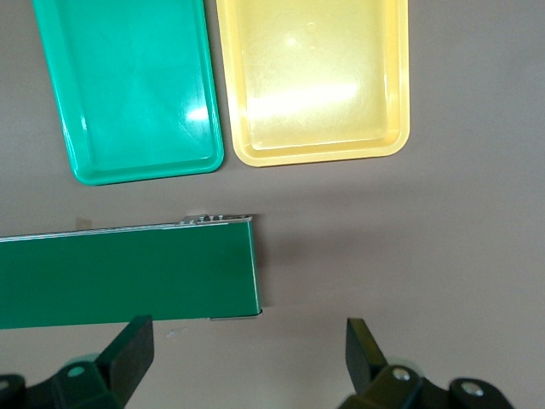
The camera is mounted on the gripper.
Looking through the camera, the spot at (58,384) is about 0.100 metres away.
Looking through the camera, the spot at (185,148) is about 0.537 metres away.
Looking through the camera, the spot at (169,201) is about 0.557 metres away.
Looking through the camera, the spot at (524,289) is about 0.550 metres away.
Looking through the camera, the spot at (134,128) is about 0.536 metres away.
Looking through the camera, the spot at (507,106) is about 0.495 metres away.
